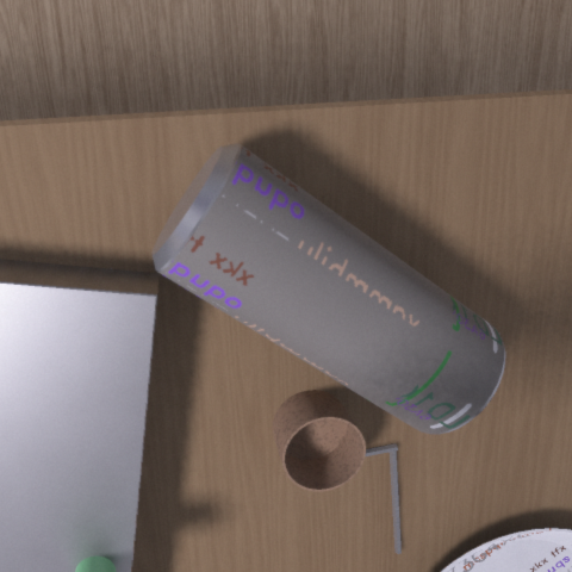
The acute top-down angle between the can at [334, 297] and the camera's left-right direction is 36 deg.
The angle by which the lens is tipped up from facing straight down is 21 deg.
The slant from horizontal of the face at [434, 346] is 17 deg.
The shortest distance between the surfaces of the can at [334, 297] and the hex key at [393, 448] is 3 centimeters.
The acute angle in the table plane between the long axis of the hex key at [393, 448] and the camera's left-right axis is 84 deg.
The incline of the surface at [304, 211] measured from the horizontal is 50 deg.
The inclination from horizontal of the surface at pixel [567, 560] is 0 deg.
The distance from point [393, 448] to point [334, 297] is 12 centimeters.
